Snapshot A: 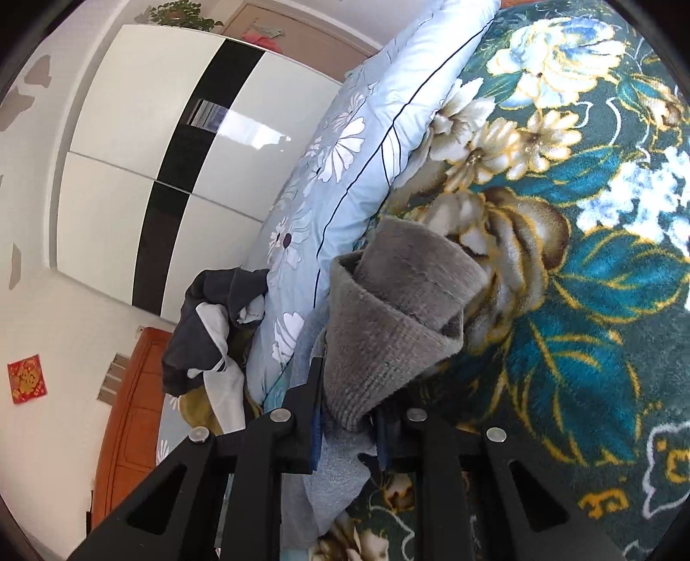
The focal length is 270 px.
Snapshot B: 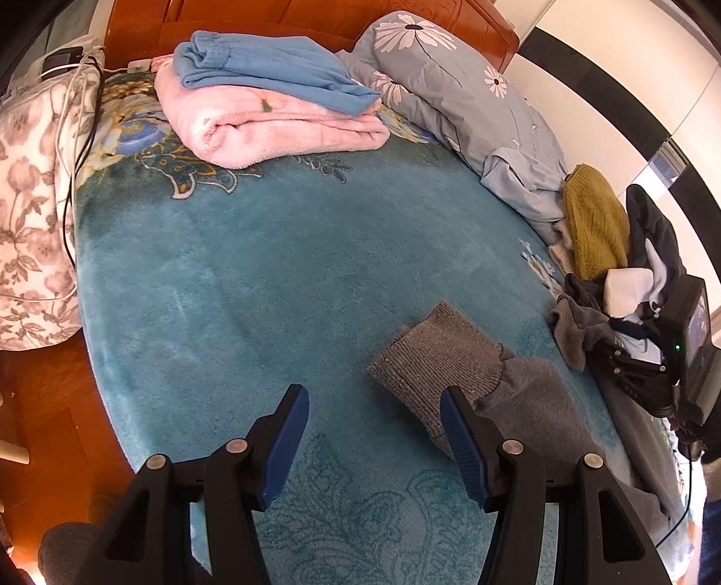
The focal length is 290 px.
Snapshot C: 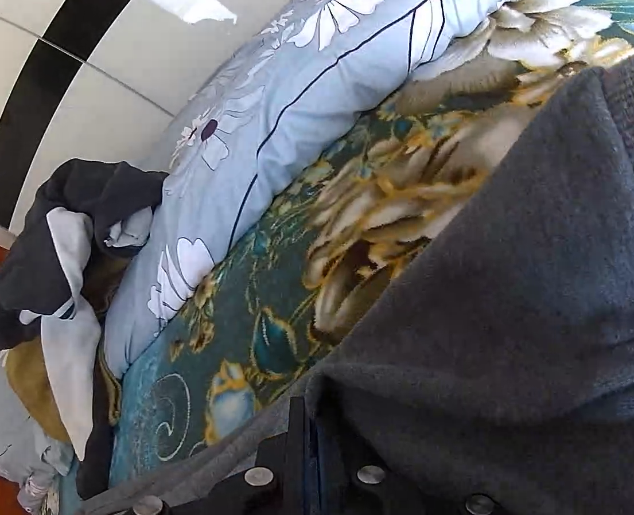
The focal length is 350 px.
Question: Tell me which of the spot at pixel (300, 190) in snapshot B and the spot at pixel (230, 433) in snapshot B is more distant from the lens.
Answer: spot at pixel (300, 190) in snapshot B

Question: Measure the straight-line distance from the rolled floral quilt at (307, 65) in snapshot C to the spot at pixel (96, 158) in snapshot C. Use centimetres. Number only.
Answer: 161.5

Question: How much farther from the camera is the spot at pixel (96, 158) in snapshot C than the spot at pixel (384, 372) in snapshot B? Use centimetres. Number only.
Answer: 129.5

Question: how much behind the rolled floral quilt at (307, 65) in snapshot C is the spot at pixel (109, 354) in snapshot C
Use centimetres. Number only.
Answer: 13.7

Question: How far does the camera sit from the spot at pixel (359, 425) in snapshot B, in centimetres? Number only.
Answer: 14.8

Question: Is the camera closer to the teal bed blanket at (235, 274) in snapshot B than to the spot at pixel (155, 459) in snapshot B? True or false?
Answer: false

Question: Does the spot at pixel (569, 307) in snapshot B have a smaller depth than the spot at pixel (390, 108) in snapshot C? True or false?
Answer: false

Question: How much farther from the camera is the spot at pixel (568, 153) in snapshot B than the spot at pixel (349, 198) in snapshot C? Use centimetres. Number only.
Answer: 102.4

